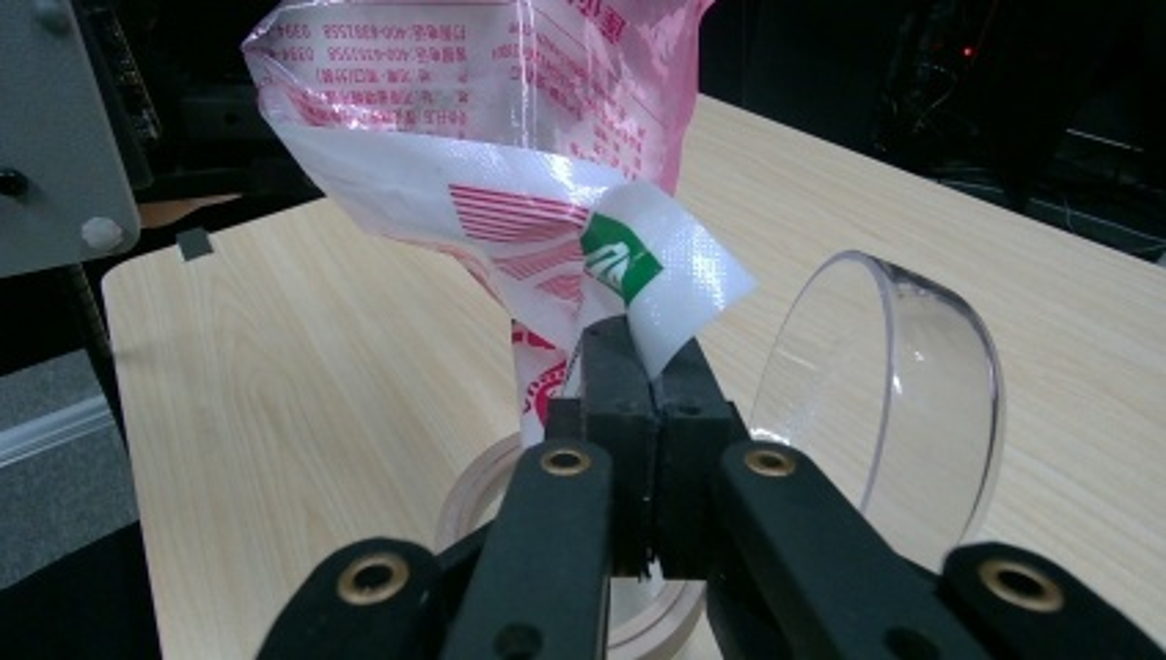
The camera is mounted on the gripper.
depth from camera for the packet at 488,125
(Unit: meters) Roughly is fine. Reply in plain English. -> Along the camera's viewing axis, the packet at 488,125 is 0.12 meters out.
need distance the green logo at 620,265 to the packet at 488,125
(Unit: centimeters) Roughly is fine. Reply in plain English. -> Taking depth into account, the green logo at 620,265 and the packet at 488,125 are 4 centimeters apart.
